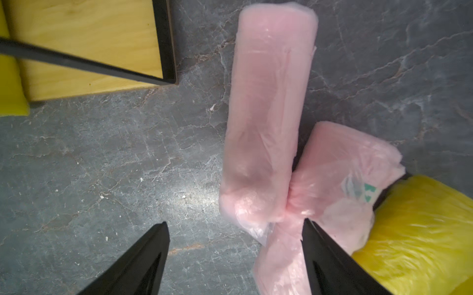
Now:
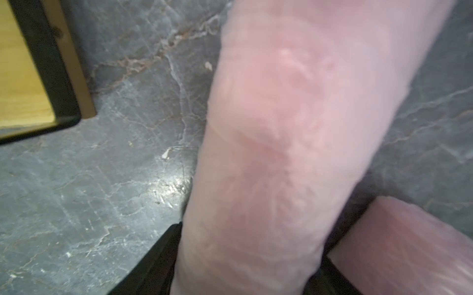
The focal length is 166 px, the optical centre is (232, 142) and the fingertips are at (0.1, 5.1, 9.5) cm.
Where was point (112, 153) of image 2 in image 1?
[182, 107]
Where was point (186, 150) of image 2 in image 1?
[224, 105]
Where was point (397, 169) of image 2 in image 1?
[351, 116]
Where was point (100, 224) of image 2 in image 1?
[166, 156]
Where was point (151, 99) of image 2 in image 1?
[208, 75]
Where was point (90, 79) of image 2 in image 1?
[178, 65]
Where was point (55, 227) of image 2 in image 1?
[138, 158]
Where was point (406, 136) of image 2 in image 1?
[353, 94]
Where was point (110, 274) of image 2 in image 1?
[165, 196]
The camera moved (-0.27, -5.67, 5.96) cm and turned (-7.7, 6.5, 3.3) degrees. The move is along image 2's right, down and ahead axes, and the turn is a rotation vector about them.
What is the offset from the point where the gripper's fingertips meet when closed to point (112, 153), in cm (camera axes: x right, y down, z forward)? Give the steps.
Same point in image 1: (182, 107)
Lens distortion: small
Corrected for the turn = (182, 107) rotated by (7.7, -6.5, -3.3) degrees = (155, 85)
Disparity in y = 85 − 153 = -68 px
Pixels from centre = 85 − 142 = -57 px
Depth = (focal length × move down − pixels from centre × move ahead) / disparity = (166 × (-5.67) − (-57) × 5.96) / (-68) = (-941.22 − (-339.72)) / (-68) = -601.5 / (-68) = 8.8 cm
Right of the camera = (x − centre x) × depth / focal length = (112 − 232) × 8.8 / 166 = -6.4 cm
Down from the camera = (y − centre y) × depth / focal length = (153 − 142) × 8.8 / 166 = 0.6 cm
Offset = (right, down, depth) − fingertips = (-6.4, 0.6, 8.8) − (0.1, 5.1, 9.5) = (-6.5, -4.5, -0.7) cm
If I closed now, would that point be between the fingertips? no
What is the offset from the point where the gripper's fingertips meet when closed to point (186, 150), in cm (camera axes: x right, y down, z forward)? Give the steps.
Same point in image 1: (224, 105)
Lens distortion: small
Corrected for the turn = (224, 105) rotated by (7.7, -6.5, -3.3) degrees = (201, 81)
Disparity in y = 81 − 150 = -69 px
Pixels from centre = 81 − 142 = -61 px
Depth = (focal length × move down − pixels from centre × move ahead) / disparity = (166 × (-5.67) − (-61) × 5.96) / (-69) = (-941.22 − (-363.56)) / (-69) = -577.66 / (-69) = 8.4 cm
Right of the camera = (x − centre x) × depth / focal length = (186 − 232) × 8.4 / 166 = -2.3 cm
Down from the camera = (y − centre y) × depth / focal length = (150 − 142) × 8.4 / 166 = 0.4 cm
Offset = (right, down, depth) − fingertips = (-2.3, 0.4, 8.4) − (0.1, 5.1, 9.5) = (-2.4, -4.7, -1.1) cm
If I closed now, would that point be between the fingertips? no
